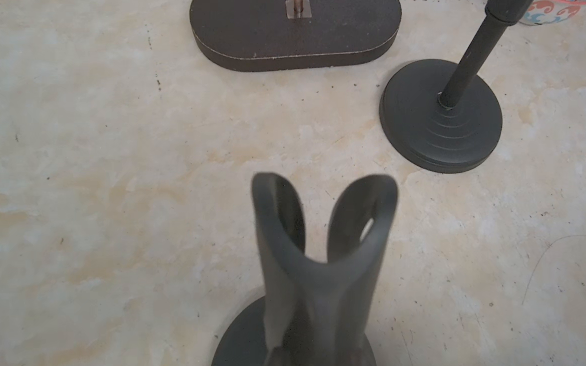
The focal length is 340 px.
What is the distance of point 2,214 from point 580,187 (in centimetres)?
48.7

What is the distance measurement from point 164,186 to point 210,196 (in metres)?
0.040

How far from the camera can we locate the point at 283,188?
0.307ft

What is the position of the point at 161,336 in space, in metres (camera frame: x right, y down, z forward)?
(-0.092, 0.101, 0.247)

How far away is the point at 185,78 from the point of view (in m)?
0.330

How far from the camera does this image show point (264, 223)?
0.270 feet

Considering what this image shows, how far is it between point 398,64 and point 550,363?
0.267 meters

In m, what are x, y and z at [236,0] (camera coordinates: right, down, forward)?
(-0.057, -0.176, 0.343)

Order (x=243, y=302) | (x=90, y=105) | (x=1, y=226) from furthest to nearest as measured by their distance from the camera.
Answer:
(x=90, y=105)
(x=1, y=226)
(x=243, y=302)

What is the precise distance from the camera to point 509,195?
0.937 ft

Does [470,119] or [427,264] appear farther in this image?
[470,119]

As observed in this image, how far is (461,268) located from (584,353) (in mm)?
100

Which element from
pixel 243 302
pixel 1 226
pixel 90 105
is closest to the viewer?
pixel 243 302

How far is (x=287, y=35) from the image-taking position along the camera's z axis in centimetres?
32.6

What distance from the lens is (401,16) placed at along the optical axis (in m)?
0.362

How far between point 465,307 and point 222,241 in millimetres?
193

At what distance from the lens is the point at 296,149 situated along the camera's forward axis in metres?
0.301

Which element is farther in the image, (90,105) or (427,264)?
(90,105)

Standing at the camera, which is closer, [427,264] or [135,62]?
[427,264]

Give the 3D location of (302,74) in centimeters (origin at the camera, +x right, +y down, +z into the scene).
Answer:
(1.1, -10.1, 33.1)

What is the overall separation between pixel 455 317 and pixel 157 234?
0.237 meters

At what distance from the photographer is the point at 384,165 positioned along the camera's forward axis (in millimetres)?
295

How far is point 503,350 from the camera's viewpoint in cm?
24.2
